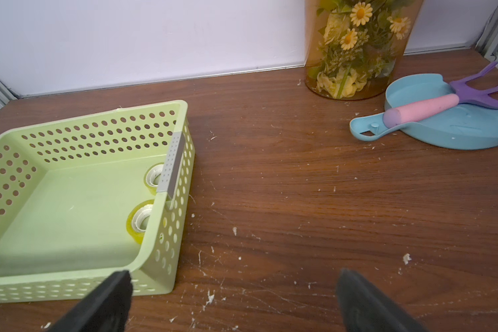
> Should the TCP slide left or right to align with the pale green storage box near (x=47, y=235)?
Left
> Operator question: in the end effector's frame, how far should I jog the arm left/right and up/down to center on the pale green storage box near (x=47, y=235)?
251 mm left, then 138 mm down
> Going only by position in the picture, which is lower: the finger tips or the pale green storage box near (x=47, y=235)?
The finger tips
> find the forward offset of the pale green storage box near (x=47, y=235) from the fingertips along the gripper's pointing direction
165 mm
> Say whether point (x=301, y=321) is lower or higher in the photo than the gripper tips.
Lower
